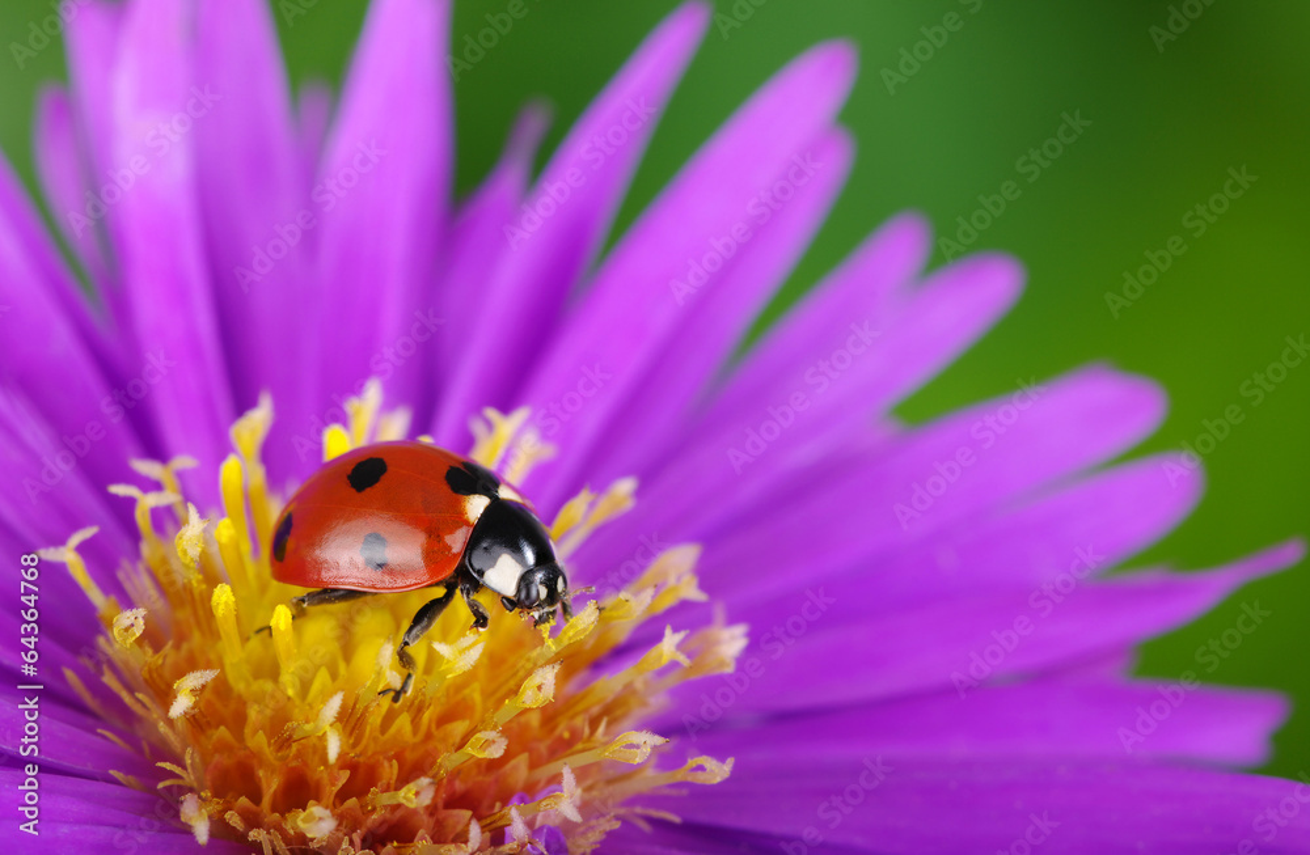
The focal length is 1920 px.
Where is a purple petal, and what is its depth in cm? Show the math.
Position in the image: (1025, 726)
Endpoints: (658, 731), (1287, 715)
Span in pixels = √((1287 - 658)² + (731 - 715)²) = 629 px
Actual span ≈ 1.4 cm
Depth = focal length × actual span / span in pixels = 1920 × 1.4 / 629 = 4.3 cm
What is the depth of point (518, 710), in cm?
4.0
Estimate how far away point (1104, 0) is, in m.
0.054
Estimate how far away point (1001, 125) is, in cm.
5.6
